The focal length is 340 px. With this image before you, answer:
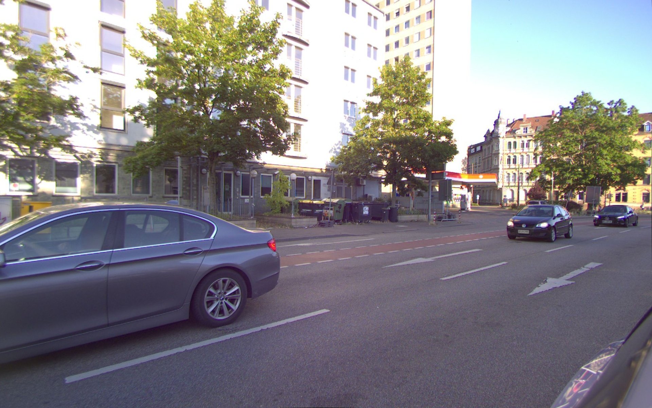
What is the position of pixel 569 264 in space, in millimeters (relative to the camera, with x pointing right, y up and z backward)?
(5979, -1478, -8112)

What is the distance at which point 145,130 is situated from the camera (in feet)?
59.6

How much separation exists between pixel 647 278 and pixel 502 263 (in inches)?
100

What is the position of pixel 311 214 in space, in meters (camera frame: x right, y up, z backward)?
(-0.59, -0.79, -18.98)

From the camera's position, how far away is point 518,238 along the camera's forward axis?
45.4 feet

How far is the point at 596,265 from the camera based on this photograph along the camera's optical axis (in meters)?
7.93

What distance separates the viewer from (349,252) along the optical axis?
997 cm

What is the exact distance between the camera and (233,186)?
2182 centimetres

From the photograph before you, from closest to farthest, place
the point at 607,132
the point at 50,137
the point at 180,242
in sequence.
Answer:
the point at 180,242 → the point at 50,137 → the point at 607,132

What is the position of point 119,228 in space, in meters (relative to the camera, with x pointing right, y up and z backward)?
(-2.54, -0.34, -4.23)

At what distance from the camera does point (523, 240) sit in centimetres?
1311

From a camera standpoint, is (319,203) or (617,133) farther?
(617,133)

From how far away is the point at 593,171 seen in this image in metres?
47.2

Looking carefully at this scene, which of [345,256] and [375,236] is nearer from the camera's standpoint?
[345,256]

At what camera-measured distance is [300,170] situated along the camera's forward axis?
79.1 ft

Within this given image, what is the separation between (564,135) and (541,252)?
50.7 meters

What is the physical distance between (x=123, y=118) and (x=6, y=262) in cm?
1732

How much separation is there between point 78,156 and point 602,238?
77.7 ft

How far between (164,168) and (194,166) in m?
1.61

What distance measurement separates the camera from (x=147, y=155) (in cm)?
1409

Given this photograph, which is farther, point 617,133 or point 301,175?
point 617,133

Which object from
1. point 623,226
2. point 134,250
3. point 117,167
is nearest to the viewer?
point 134,250

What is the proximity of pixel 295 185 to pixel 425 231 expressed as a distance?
11115 millimetres
